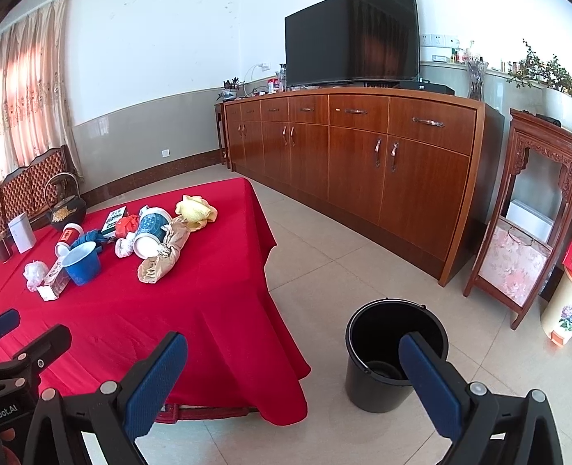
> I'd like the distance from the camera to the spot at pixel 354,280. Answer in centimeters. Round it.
About 101 cm
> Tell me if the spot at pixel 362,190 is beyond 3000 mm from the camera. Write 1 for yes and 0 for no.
0
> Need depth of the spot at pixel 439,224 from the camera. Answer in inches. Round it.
About 35 in
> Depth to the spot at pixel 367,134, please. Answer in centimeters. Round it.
About 106 cm
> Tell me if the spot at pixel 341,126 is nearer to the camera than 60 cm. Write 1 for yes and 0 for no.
0
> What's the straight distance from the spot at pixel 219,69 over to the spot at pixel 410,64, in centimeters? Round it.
About 237 cm
